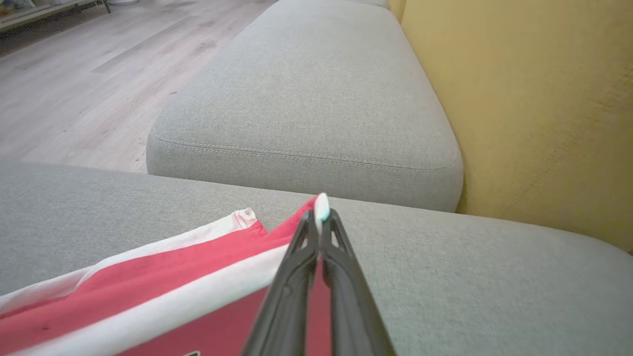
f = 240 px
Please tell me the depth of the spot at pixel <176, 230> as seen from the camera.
Roughly 22.3 centimeters.

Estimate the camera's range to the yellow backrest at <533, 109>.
The yellow backrest at <533, 109> sits about 31.0 centimeters away.

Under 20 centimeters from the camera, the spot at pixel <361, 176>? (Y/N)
N

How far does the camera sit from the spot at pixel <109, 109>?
The spot at pixel <109, 109> sits about 103.6 centimeters away.

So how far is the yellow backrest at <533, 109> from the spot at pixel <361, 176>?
approx 24.1 centimeters

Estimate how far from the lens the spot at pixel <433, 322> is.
18.2 centimeters.

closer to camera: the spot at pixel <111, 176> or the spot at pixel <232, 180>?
Should be the spot at pixel <111, 176>.

